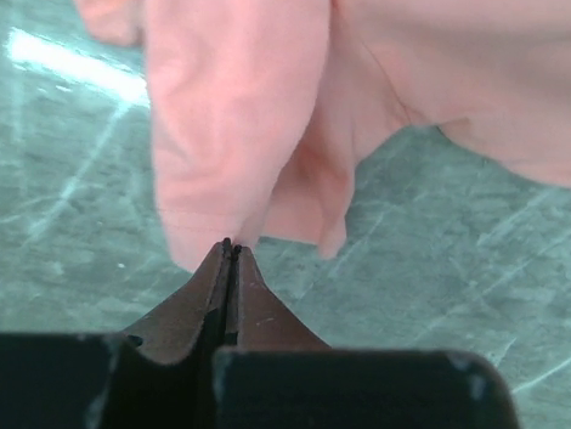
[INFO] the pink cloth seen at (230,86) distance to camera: 174 millimetres.
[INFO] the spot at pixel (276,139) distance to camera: 181 millimetres.
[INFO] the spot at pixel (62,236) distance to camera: 238 millimetres.
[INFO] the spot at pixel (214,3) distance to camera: 164 millimetres.
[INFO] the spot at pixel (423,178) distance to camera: 235 millimetres.
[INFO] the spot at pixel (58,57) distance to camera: 198 millimetres.
